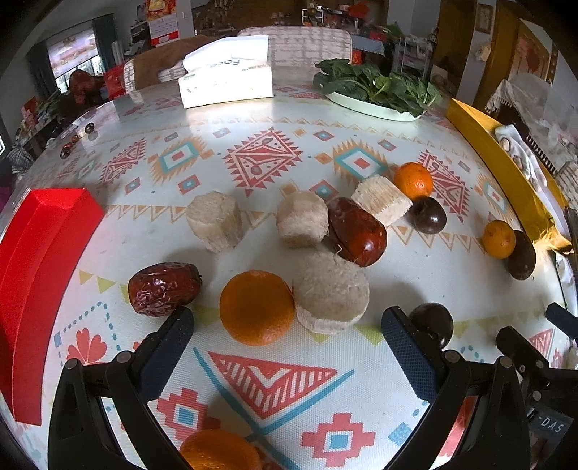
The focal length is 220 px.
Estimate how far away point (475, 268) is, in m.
0.125
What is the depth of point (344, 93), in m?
0.242
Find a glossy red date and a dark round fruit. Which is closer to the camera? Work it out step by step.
Glossy red date: at (356, 231), depth ≈ 11.1 cm
Dark round fruit: at (432, 323), depth ≈ 8.8 cm
Depths: 8.8 < 11.1
Answer: dark round fruit
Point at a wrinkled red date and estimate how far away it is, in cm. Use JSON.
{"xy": [164, 288], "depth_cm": 9.8}
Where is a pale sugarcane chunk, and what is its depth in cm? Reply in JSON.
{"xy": [331, 291], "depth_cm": 8.8}
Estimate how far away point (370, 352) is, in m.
0.101
